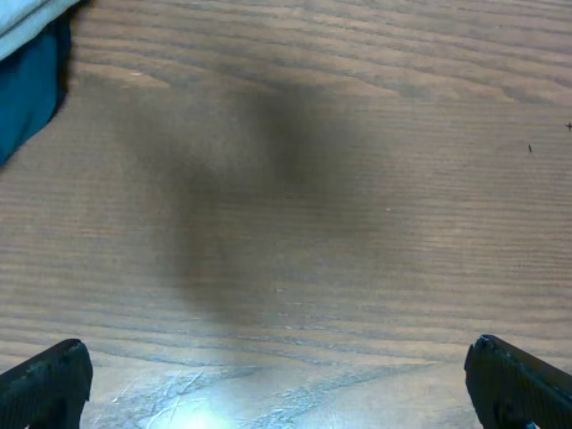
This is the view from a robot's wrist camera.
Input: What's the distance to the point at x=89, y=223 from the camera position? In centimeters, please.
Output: 24.7 cm
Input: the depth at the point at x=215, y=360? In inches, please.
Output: 9.3 in
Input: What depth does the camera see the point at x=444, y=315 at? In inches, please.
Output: 10.0 in
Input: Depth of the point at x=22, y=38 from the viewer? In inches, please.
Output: 8.9 in
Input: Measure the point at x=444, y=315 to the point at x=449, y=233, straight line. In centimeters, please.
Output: 5.4 cm
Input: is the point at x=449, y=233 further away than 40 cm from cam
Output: no
